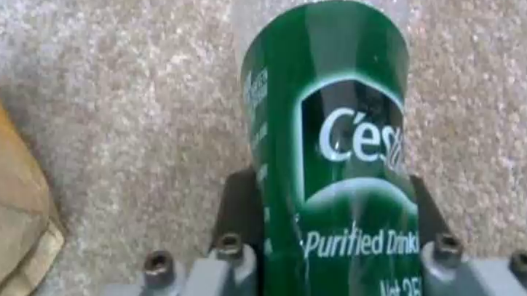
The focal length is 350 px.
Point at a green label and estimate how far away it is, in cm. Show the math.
Position in the image: (326, 69)
Edges: (260, 187), (408, 178)
Size in the image = √((408 − 260)² + (187 − 178)²) = 148 px
Real size ≈ 4.0 cm
Distance from the camera = focal length × real size / size in the image = 350 × 4.0 / 148 = 9.5 cm
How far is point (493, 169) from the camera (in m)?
0.136
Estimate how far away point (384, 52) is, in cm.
9.6
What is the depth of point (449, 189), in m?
0.136
